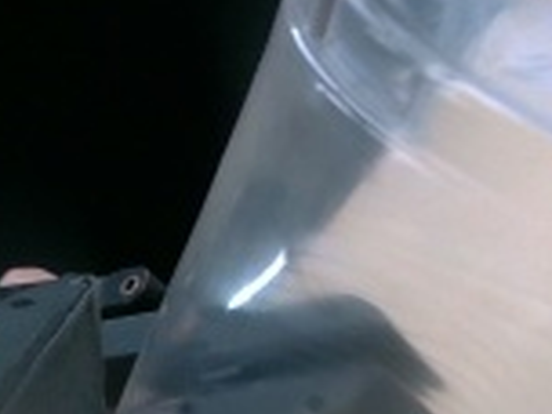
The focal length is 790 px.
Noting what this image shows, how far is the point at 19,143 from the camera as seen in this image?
1.138 meters

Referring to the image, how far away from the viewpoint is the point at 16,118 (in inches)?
44.63

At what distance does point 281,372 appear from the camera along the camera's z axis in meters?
0.123

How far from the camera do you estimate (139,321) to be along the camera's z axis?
6.47 inches

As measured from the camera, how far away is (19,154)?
1.139 meters

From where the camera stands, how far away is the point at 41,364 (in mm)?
79

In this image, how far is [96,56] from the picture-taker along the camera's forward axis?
1.154 metres

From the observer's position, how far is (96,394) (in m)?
0.094

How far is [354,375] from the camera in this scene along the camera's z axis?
0.385 ft
